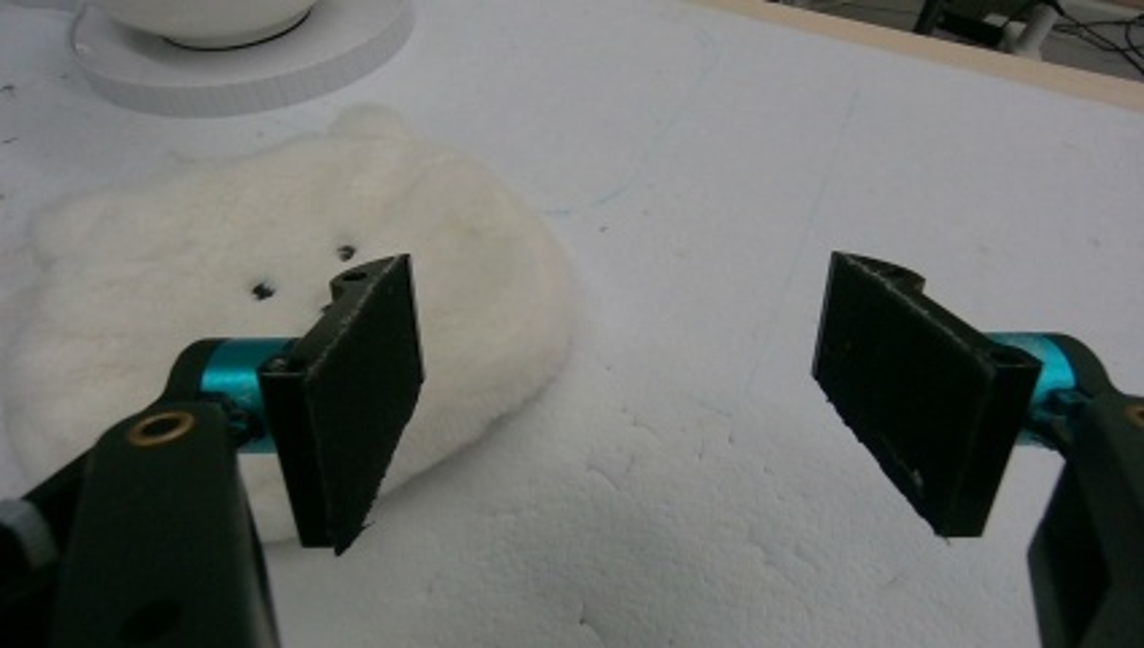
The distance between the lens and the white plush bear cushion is twenty centimetres.
